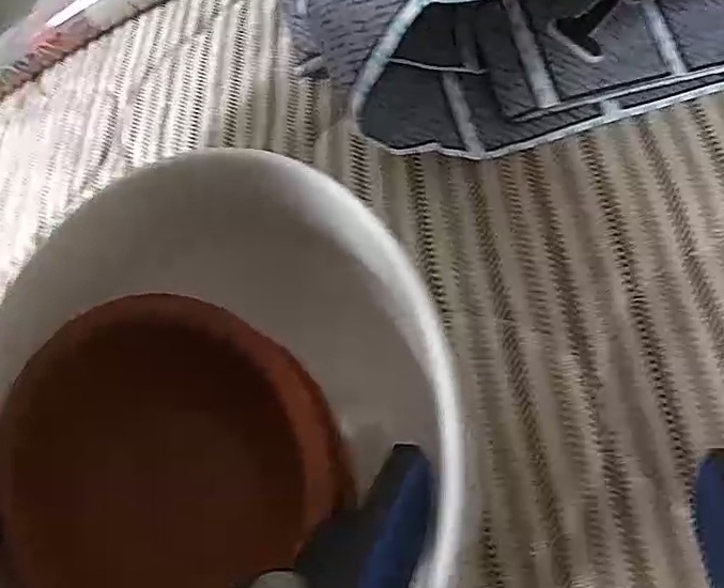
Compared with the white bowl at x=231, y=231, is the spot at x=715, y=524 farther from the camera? nope
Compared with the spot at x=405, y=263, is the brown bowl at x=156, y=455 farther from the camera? yep
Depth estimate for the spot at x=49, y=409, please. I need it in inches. 5.0 inches
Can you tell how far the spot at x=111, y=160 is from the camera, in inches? 9.5 inches
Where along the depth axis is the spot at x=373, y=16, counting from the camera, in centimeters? 13.5 centimeters
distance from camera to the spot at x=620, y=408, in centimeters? 13.5 centimeters
